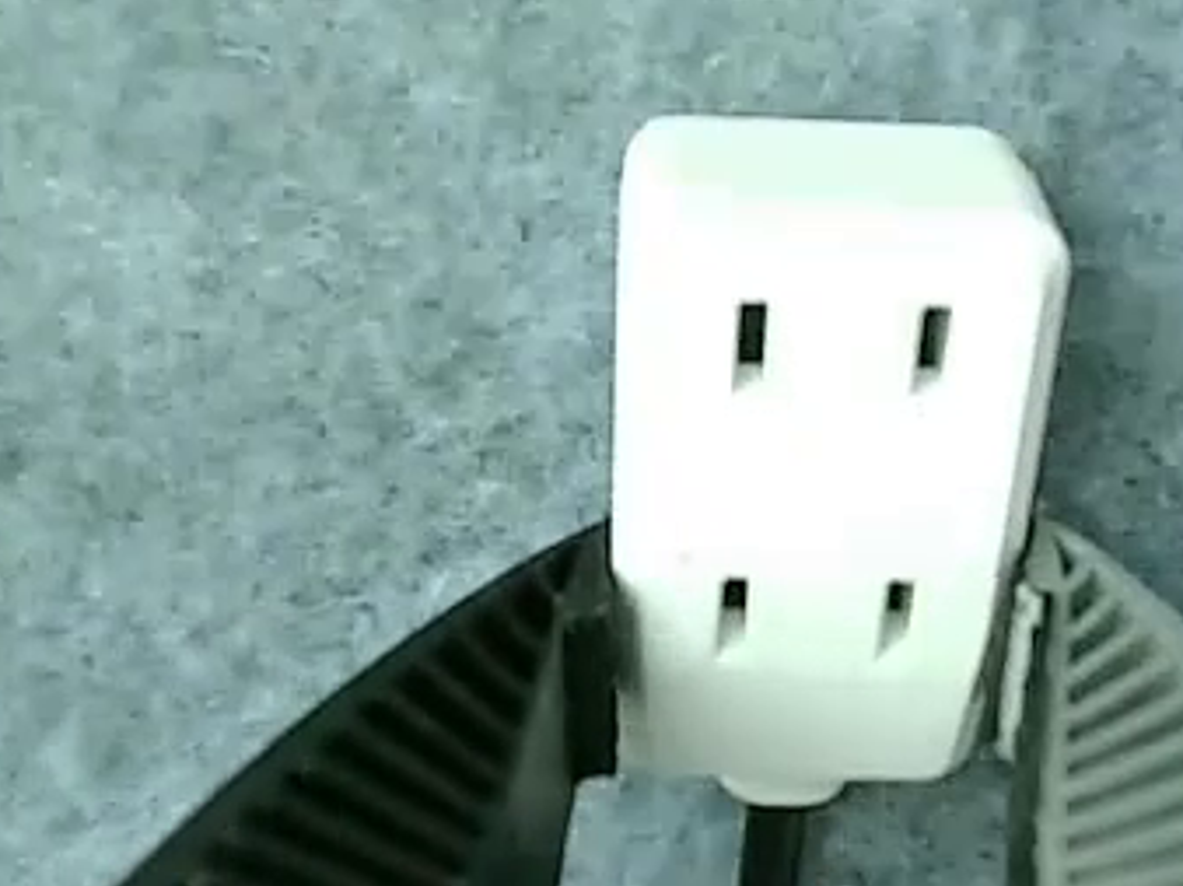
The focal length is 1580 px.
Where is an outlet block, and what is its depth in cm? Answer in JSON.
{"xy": [838, 432], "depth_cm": 11.0}
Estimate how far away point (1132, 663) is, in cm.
10.9
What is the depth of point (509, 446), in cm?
13.1
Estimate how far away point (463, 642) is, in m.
0.112
